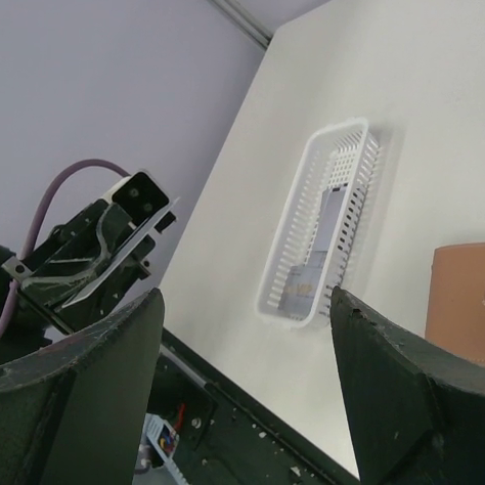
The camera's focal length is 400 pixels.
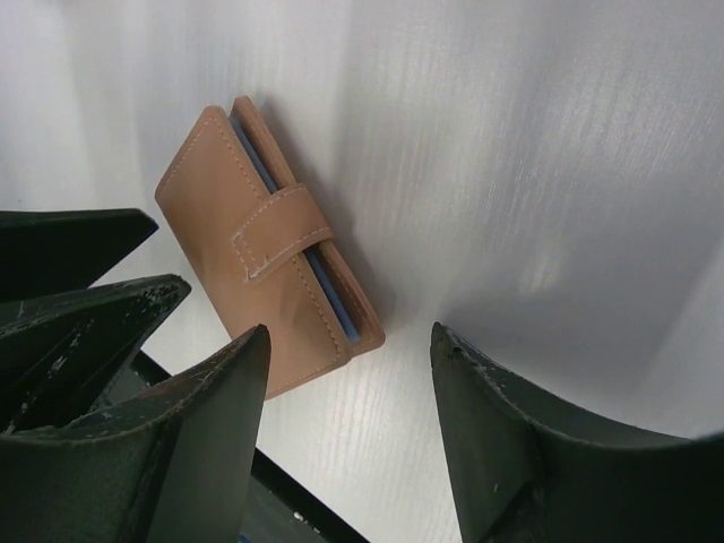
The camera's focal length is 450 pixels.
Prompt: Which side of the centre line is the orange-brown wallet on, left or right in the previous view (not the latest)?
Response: Right

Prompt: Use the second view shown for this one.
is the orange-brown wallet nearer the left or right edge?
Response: Left

